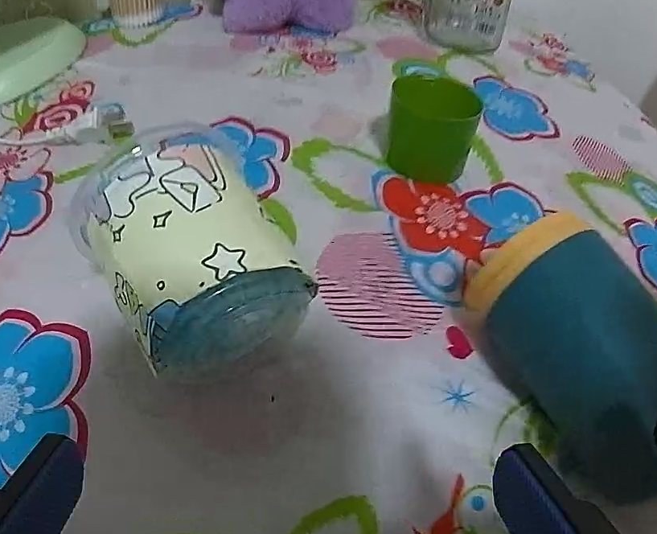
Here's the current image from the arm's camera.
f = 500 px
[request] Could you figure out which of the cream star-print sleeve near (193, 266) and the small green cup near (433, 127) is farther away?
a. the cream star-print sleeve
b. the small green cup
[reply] b. the small green cup
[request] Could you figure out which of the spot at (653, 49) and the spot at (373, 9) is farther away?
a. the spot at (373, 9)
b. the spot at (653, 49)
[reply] b. the spot at (653, 49)
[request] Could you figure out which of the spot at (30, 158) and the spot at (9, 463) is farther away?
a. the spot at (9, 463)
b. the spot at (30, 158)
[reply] b. the spot at (30, 158)
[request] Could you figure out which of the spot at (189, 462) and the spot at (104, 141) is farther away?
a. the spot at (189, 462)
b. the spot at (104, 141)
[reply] b. the spot at (104, 141)
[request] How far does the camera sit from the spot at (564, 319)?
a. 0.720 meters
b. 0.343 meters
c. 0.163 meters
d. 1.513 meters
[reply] c. 0.163 meters
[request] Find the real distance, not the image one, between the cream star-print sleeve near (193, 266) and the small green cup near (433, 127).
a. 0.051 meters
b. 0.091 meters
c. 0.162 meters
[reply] c. 0.162 meters
